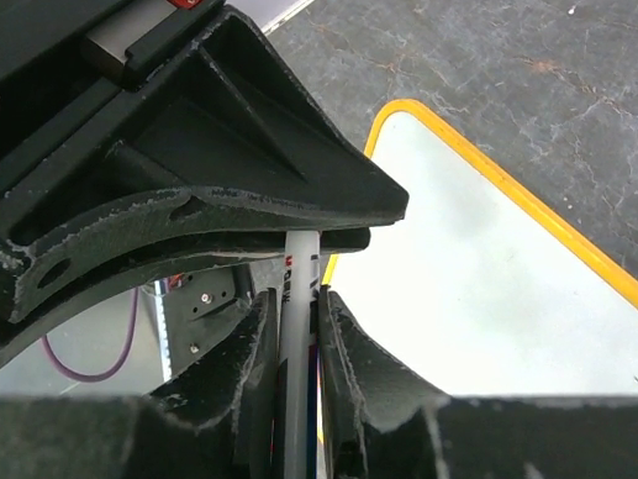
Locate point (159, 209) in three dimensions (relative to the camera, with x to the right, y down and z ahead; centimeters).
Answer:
(-3.3, -0.6, 11.1)

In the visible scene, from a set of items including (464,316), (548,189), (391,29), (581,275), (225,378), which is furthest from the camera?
(391,29)

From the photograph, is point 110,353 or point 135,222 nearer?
point 135,222

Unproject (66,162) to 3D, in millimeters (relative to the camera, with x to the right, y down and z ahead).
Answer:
(-47, -14, 98)

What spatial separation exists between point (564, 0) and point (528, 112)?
0.113 meters

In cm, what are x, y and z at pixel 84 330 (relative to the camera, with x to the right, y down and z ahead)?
(-29.4, 11.4, 65.9)

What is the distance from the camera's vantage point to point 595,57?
0.441m

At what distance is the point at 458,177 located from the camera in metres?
0.248

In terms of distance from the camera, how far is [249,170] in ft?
0.465

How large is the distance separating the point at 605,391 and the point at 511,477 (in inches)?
8.02

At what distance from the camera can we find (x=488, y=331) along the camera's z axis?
0.252 meters

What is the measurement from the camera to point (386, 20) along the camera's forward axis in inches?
22.74

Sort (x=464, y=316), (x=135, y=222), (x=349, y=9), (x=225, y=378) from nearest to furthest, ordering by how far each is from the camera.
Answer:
1. (x=225, y=378)
2. (x=135, y=222)
3. (x=464, y=316)
4. (x=349, y=9)

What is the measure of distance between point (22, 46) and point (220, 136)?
0.186 feet

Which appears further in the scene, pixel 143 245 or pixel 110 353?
pixel 110 353

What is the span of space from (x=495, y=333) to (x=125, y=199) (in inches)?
7.71

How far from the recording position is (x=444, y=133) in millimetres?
250

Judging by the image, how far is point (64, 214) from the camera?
0.330 feet

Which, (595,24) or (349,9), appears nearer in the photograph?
(595,24)

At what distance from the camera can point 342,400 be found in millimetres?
75

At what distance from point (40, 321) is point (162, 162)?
4.4 centimetres

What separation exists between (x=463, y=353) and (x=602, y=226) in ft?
0.643

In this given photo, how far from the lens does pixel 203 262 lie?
0.151m
